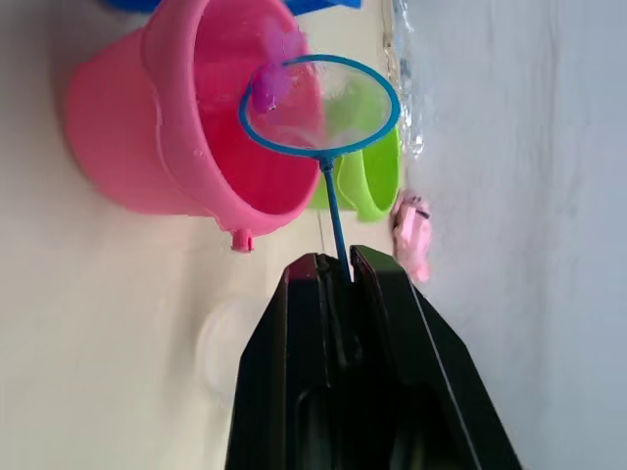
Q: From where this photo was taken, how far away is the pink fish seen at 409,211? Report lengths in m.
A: Roughly 0.699 m from the viewpoint.
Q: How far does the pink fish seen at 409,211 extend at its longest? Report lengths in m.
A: 0.174 m.
